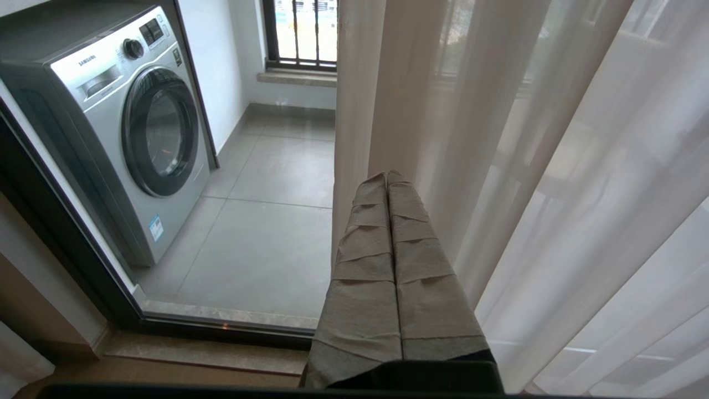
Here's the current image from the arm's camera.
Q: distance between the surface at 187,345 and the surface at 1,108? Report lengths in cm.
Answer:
Just about 80.3 cm.
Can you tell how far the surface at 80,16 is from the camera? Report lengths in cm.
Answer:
Looks like 105.8 cm.
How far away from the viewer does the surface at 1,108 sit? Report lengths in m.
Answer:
Maybe 0.672 m.
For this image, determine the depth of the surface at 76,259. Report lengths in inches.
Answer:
About 37.2 in.
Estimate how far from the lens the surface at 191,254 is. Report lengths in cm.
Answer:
I'd say 142.4 cm.
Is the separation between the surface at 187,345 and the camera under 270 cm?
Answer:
Yep
